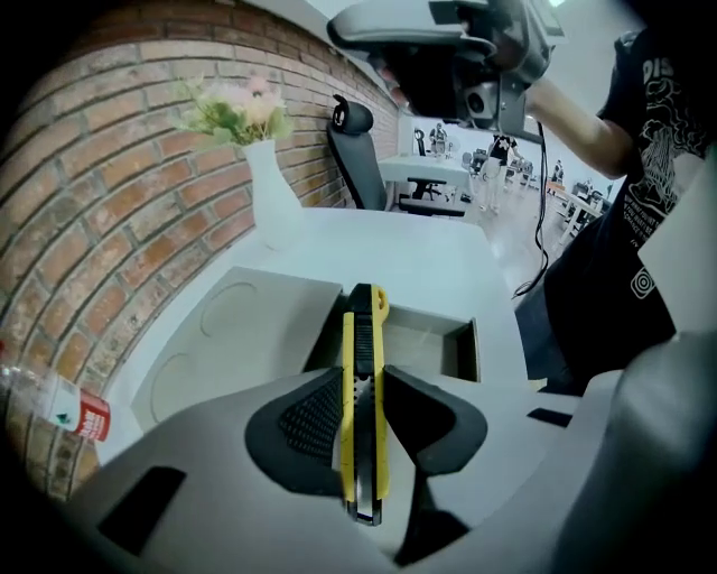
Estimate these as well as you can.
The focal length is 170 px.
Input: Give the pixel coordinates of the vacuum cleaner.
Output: I can't find the vacuum cleaner in this picture.
